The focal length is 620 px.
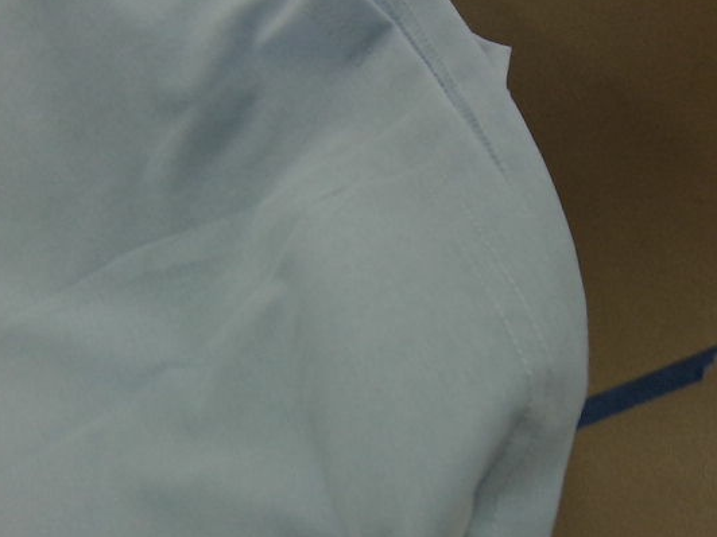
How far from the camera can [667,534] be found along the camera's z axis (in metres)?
0.24

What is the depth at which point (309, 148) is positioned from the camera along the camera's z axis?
0.23m

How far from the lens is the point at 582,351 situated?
0.640ft

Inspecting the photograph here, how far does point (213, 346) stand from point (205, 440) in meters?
0.04

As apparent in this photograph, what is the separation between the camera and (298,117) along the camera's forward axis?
0.23m

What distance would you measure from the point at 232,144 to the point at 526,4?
0.12 meters

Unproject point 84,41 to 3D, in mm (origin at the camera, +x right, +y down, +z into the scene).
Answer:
(-109, -91, 242)

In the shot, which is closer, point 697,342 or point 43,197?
point 697,342

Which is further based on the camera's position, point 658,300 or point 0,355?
point 0,355

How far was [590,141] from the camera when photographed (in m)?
0.23

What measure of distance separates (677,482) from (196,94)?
0.23 metres

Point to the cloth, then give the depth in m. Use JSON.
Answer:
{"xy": [209, 275], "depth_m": 0.246}

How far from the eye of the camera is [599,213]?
230 millimetres

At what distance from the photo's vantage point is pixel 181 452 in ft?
0.79

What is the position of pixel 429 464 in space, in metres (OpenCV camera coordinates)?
(0.021, 0.060, 0.191)

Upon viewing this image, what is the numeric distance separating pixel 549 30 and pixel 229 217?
0.450 feet

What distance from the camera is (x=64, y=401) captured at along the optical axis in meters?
0.25
